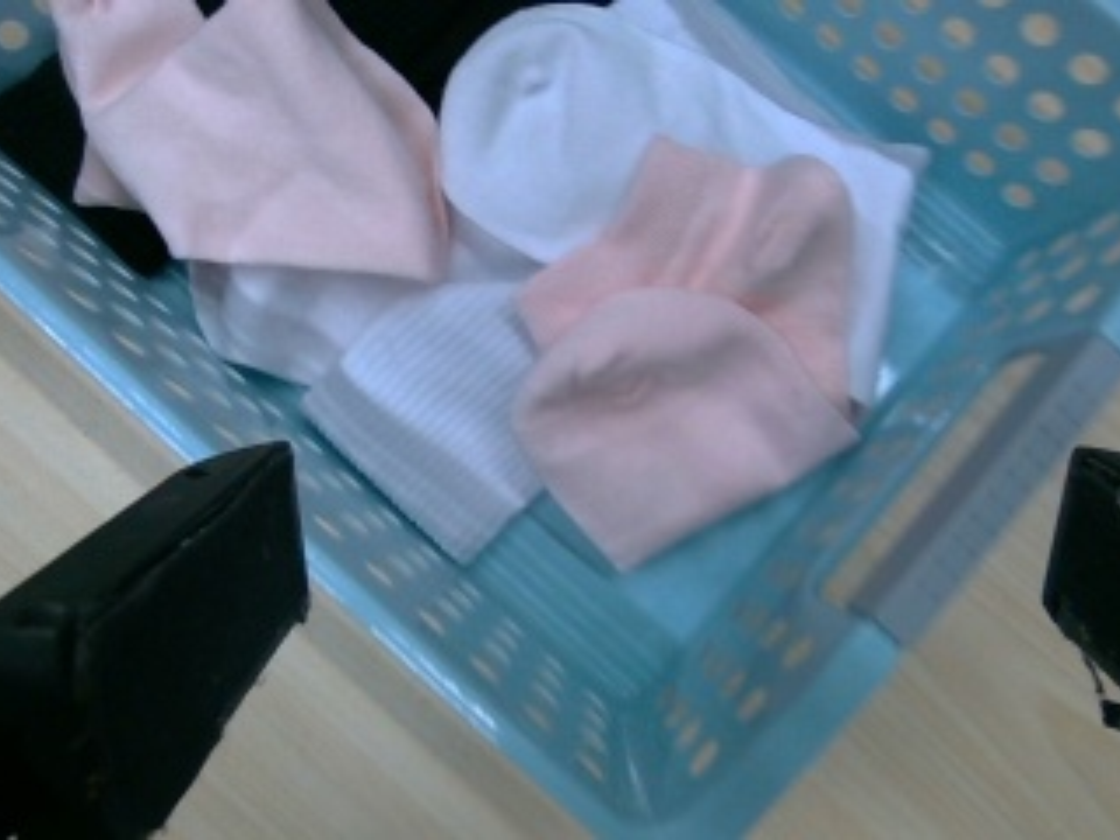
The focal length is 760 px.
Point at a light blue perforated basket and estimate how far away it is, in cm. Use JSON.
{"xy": [663, 684], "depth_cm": 21.7}
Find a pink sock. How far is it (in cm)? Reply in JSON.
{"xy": [673, 414], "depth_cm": 21.5}
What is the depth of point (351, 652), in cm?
22.7
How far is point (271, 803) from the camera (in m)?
0.221
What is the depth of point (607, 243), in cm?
21.3
